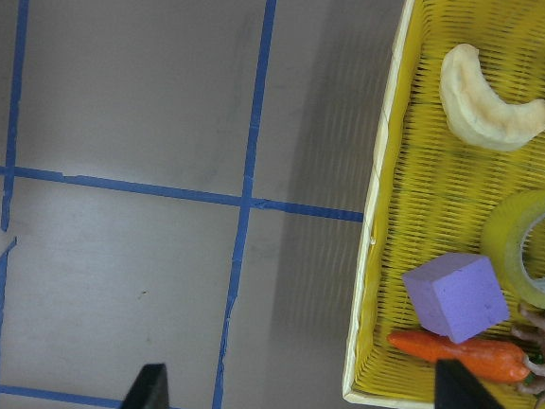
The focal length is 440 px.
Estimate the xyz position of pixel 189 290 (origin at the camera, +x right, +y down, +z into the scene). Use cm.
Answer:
(-8.7, 9.0, 45.9)

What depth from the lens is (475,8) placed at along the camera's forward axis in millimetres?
404

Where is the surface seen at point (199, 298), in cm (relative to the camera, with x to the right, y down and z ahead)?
(-7.7, 9.9, 46.0)

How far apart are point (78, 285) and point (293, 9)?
14.04 inches

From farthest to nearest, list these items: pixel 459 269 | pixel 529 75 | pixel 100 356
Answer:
pixel 100 356
pixel 529 75
pixel 459 269

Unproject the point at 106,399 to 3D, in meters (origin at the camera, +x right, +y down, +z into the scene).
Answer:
(-0.180, 0.211, 0.469)

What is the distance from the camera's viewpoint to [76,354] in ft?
1.522

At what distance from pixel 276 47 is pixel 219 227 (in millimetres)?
188

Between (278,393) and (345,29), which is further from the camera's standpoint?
(278,393)

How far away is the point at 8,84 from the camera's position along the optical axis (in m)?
0.438

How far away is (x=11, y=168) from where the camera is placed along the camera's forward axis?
445mm

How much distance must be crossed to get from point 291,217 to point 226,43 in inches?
7.28

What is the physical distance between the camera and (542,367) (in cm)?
41.8

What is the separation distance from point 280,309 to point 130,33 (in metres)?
0.317

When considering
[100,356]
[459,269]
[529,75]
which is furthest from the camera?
[100,356]

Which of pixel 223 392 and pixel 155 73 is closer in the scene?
pixel 155 73

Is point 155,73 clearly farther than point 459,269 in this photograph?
Yes

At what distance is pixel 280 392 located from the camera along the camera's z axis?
0.470 meters

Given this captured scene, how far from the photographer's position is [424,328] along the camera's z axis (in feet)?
1.493

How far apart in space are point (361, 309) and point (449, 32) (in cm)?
27.6

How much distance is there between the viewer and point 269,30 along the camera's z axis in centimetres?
43.5

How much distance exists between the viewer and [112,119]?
0.441 metres

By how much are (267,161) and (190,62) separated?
0.406 ft
